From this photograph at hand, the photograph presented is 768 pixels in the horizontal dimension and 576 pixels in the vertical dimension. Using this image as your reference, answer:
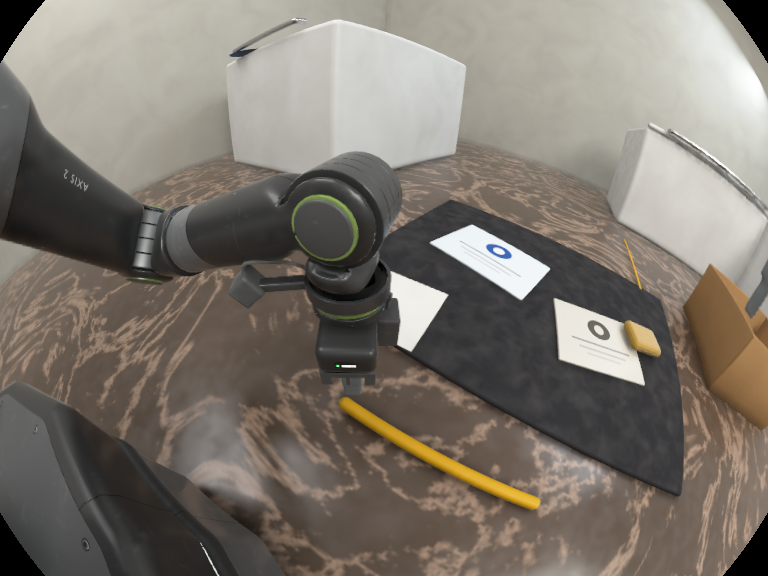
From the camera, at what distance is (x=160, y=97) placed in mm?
1105

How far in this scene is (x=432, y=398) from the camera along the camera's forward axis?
40.0 centimetres

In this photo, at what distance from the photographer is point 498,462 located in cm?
31.2

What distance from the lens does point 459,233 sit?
2.585 ft

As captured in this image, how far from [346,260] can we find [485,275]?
0.543 m

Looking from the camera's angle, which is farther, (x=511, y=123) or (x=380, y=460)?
(x=511, y=123)

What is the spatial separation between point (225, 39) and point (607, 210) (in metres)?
3.188

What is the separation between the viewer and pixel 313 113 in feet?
3.037

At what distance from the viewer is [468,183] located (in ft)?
4.219

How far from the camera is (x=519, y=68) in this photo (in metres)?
1.772

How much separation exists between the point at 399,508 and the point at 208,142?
2492 millimetres

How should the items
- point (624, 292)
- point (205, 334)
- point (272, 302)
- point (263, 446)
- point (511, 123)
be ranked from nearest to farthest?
point (263, 446)
point (205, 334)
point (272, 302)
point (624, 292)
point (511, 123)

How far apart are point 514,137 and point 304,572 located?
10.335ft

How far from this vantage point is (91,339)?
385mm

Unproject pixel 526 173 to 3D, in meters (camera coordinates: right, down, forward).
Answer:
(1.094, -0.879, 1.729)

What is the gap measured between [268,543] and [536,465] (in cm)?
39.6

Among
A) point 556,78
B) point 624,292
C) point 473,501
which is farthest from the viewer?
point 556,78

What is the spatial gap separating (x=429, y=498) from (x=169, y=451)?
0.401 meters

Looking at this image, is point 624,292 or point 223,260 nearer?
point 223,260

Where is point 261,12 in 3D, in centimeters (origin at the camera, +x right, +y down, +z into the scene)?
(-104.4, -234.7, 122.9)

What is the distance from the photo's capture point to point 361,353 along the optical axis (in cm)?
19.1

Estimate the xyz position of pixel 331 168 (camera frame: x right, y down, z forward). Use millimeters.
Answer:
(-28, -65, 133)

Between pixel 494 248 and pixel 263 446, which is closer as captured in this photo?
pixel 263 446
